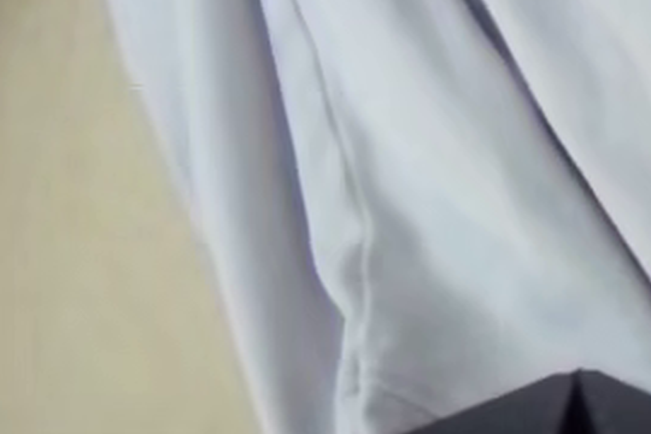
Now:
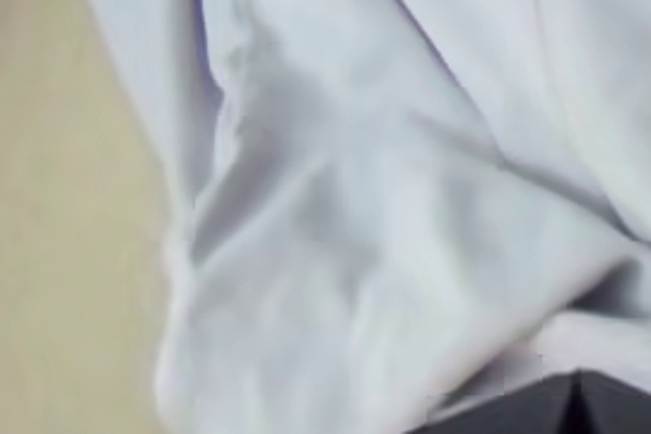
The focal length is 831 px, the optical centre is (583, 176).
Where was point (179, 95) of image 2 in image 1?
[201, 90]
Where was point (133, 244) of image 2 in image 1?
[161, 256]
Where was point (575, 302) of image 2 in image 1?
out of view
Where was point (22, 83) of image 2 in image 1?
[54, 63]
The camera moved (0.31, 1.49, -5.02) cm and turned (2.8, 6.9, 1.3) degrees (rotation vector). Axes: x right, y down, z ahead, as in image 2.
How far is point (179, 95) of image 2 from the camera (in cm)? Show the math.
Same point in image 1: (201, 90)
Lens distortion: too large to triangulate
Depth by eye ≈ 23.7 cm
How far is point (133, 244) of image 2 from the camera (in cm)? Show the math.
Same point in image 1: (161, 256)
Lens distortion: too large to triangulate
Depth by eye ≈ 26.5 cm
